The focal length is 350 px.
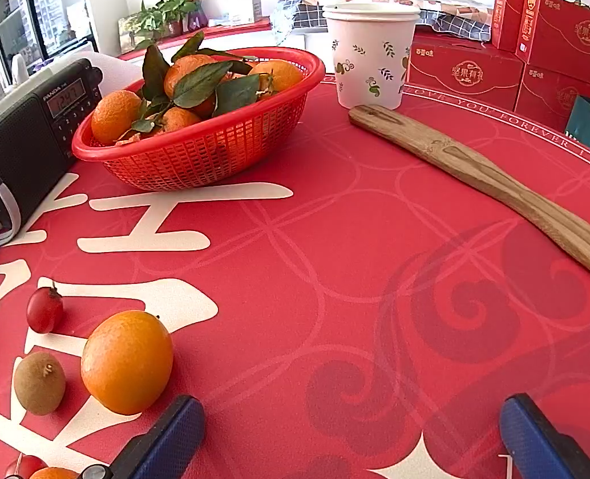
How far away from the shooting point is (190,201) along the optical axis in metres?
0.197

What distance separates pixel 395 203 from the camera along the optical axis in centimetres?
17.3

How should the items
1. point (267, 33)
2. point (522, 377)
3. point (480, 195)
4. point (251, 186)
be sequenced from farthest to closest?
1. point (267, 33)
2. point (251, 186)
3. point (480, 195)
4. point (522, 377)

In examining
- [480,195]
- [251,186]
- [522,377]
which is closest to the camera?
[522,377]

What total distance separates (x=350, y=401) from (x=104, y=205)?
201 mm

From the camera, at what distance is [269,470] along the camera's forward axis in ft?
0.303

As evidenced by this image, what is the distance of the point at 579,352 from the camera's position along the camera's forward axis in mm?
100

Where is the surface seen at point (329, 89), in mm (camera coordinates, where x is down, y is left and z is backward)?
(-138, -27, -299)

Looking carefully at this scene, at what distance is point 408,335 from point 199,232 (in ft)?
0.374

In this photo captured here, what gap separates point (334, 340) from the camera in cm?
12.3

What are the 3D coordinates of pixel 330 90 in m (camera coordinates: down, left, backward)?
(-0.135, -0.027, -0.297)

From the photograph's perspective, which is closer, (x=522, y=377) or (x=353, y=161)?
(x=522, y=377)

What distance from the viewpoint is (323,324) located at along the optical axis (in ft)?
0.422

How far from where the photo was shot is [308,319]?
0.131 metres

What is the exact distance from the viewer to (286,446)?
97mm

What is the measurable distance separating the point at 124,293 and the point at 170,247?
33 mm

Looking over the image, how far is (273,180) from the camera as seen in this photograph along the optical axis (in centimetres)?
20.0

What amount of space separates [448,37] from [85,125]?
50.50 inches

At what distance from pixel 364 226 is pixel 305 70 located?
4.78 inches

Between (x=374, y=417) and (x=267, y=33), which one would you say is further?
(x=267, y=33)

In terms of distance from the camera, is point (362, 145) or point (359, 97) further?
point (359, 97)

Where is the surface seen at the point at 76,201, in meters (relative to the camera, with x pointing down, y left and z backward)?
(-0.036, 0.166, -0.229)

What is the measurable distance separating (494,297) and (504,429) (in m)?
0.058
